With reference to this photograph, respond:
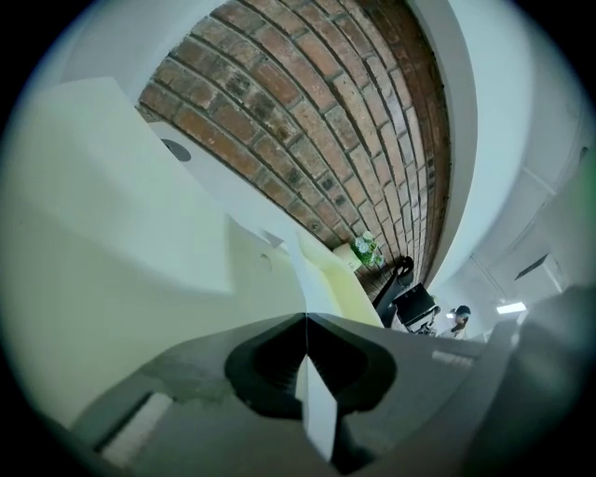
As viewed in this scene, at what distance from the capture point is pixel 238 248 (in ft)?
0.549

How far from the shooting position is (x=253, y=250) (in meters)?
0.189

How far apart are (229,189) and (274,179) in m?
0.132

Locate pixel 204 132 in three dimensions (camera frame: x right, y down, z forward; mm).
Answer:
(-202, -227, 219)

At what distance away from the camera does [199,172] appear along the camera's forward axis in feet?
0.626

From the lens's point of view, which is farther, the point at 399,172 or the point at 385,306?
the point at 385,306

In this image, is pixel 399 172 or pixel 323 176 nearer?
pixel 323 176

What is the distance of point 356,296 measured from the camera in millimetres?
287

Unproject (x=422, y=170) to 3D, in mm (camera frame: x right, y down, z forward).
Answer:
(475, -271, 414)

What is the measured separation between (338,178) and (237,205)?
0.945ft

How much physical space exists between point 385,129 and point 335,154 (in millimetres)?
170

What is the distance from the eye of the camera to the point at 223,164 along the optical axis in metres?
0.277

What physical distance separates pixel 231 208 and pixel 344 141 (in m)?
0.314

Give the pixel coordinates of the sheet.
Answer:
(317, 411)

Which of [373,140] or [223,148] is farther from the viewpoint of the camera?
[373,140]

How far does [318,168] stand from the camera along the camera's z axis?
34.4cm

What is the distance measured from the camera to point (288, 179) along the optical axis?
1.134 feet

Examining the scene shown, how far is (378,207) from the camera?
492 mm
